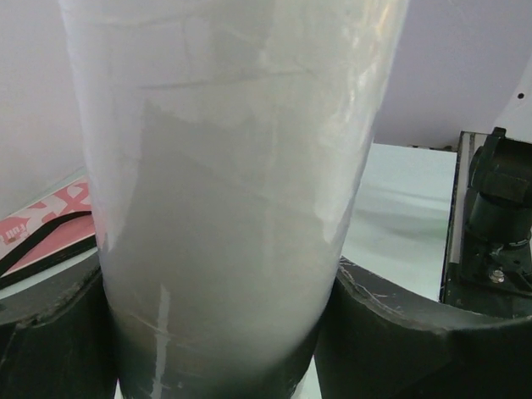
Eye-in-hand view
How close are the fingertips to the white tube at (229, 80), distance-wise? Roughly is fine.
10 centimeters

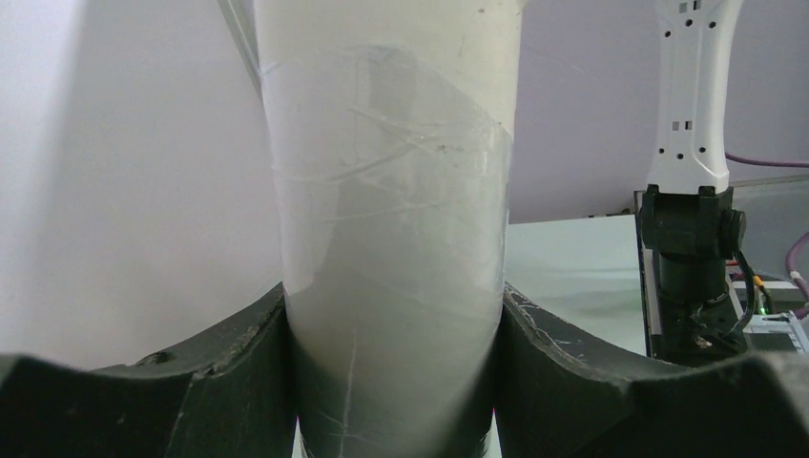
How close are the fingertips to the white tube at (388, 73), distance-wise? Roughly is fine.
9 centimeters

